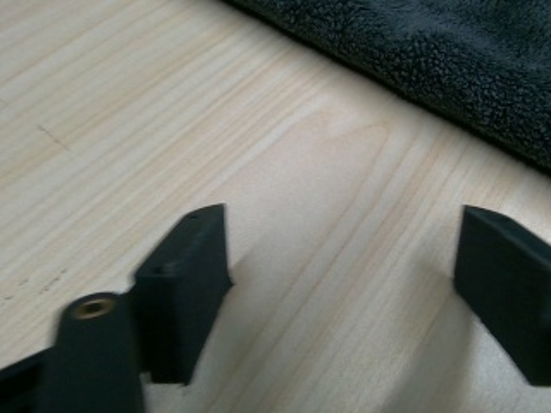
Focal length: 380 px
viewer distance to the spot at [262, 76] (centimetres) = 15.0
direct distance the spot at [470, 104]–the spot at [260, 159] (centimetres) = 7.4
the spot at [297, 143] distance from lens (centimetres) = 13.2
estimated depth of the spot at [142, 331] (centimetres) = 6.8
